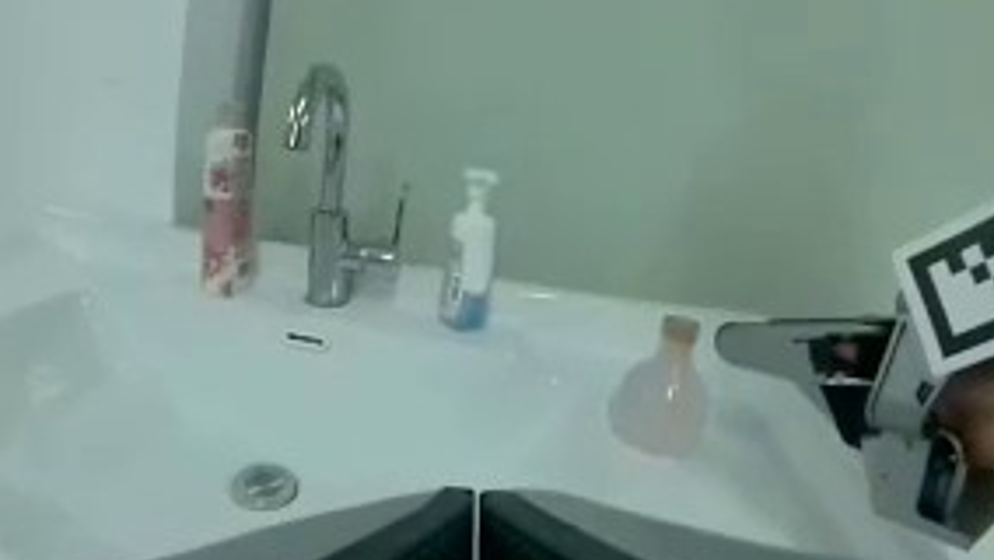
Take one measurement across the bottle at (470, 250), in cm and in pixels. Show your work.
True size ≈ 16.9 cm
Opposite edges: (461, 330), (481, 171)
Size in pixels = √((481 - 461)² + (330 - 171)²) = 160 px
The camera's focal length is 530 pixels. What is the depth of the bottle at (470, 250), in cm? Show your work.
Distance = focal length × true size / size in pixels = 530 × 16.9 / 160 = 56.0 cm
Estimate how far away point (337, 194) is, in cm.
57.2
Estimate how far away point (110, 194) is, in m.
0.698
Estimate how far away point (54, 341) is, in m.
0.512
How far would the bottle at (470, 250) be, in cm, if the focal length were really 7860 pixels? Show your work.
Distance = focal length × true size / size in pixels = 7860 × 16.9 / 160 = 830.2 cm
